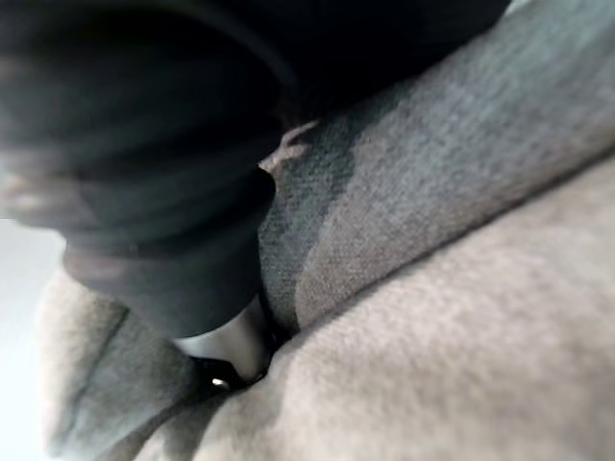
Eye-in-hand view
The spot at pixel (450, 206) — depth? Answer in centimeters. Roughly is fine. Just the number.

6

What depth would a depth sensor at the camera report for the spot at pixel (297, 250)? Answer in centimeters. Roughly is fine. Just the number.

7

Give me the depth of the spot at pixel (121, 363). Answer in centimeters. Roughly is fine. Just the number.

7

